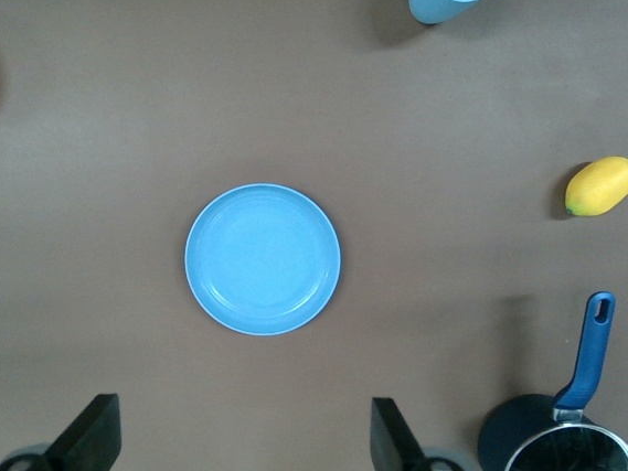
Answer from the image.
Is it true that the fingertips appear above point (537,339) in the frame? no
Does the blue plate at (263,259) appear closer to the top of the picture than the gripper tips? yes
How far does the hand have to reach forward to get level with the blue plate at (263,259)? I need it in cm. roughly 39.7 centimetres
